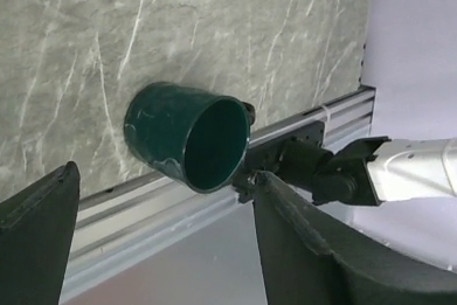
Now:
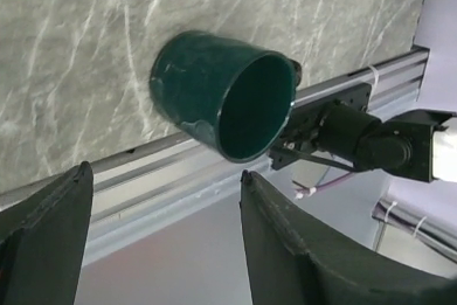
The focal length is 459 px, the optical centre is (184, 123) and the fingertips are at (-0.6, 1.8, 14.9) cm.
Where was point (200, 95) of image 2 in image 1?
[167, 136]
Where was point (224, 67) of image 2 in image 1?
[186, 111]
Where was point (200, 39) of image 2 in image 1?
[165, 88]
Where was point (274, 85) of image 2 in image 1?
[230, 125]
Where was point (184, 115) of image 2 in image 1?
[154, 154]
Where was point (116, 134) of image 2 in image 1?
[96, 175]
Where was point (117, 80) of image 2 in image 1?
[95, 127]
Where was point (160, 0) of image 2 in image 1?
[130, 58]
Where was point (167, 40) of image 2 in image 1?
[137, 91]
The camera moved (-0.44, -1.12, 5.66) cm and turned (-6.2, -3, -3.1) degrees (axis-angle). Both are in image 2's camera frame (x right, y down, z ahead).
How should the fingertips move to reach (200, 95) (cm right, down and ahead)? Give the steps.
Match in image 1: (167, 136)
Lens distortion: small
Without the rotation = (167, 136) rotated by (6.2, 3, 3.1) degrees = (192, 86)
Shift in y = 86 - 95 = -9 px, too small to triangulate
Depth by eye ≈ 33.2 cm
Right of the camera = (x - centre x) × depth / focal length = (200 - 184) × 33.2 / 459 = 1.2 cm
Down from the camera = (y - centre y) × depth / focal length = (95 - 123) × 33.2 / 459 = -2.0 cm
From the fingertips = (right, down, depth) - fingertips = (1.2, -2.0, 33.2) - (-0.6, 1.8, 14.9) = (1.8, -3.8, 18.3) cm
Between the fingers? no
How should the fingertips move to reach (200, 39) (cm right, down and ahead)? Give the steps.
Match in image 1: (165, 88)
Lens distortion: small
Without the rotation = (165, 88) rotated by (6.2, 3, 3.1) degrees = (192, 37)
Shift in x = 192 - 200 = -8 px, too small to triangulate
Depth by eye ≈ 36.1 cm
Right of the camera = (x - centre x) × depth / focal length = (200 - 184) × 36.1 / 459 = 1.3 cm
Down from the camera = (y - centre y) × depth / focal length = (39 - 123) × 36.1 / 459 = -6.6 cm
From the fingertips = (right, down, depth) - fingertips = (1.3, -6.6, 36.1) - (-0.6, 1.8, 14.9) = (1.9, -8.4, 21.2) cm
Between the fingers? no
